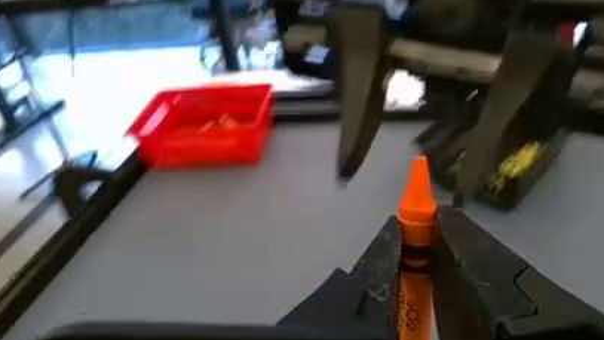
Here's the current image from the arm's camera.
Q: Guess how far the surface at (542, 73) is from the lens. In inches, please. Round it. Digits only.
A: 7
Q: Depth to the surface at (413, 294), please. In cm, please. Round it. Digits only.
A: 9
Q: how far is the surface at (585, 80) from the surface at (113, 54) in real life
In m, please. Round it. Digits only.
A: 3.85
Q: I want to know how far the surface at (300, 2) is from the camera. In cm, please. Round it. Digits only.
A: 23
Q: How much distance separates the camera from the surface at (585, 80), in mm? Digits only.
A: 197
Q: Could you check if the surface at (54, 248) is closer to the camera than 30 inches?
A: Yes.
